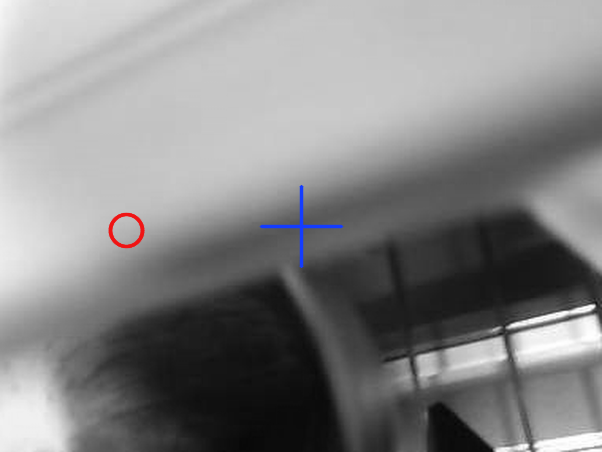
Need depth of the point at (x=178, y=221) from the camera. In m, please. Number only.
0.062
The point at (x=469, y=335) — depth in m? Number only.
0.189
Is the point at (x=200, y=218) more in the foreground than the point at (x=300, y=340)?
yes
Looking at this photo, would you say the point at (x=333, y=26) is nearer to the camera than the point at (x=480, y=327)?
yes
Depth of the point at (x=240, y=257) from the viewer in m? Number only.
0.065
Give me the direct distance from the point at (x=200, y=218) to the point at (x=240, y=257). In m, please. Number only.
0.006
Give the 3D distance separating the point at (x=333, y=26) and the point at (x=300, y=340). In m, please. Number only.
0.081
